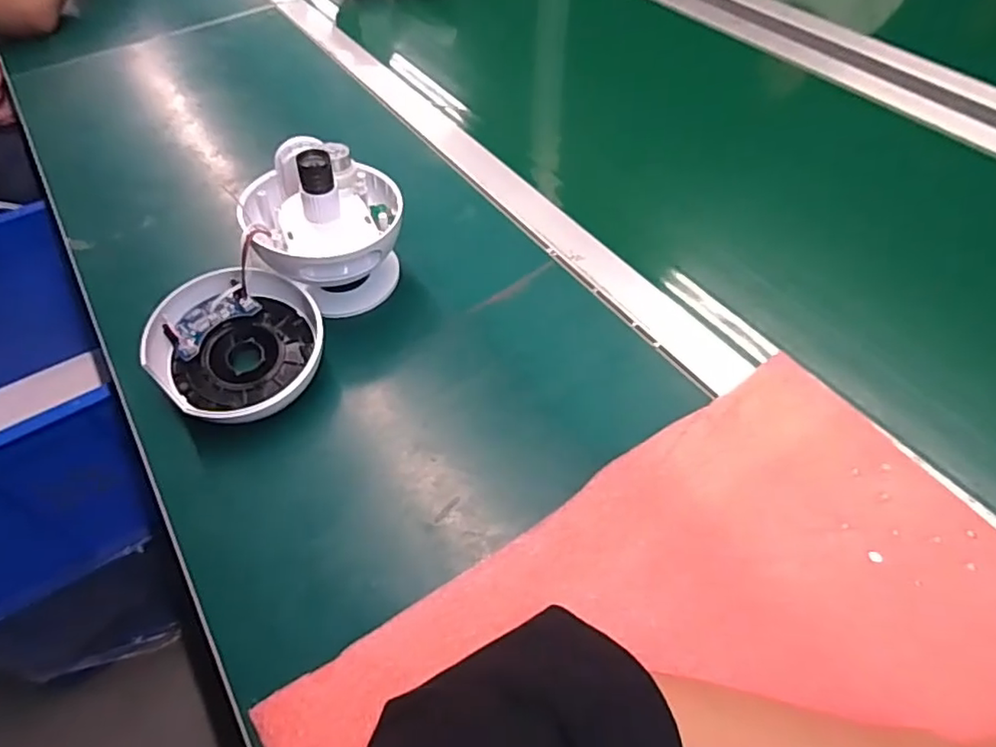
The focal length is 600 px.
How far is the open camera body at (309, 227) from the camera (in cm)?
46.5
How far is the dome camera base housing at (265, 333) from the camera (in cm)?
42.6
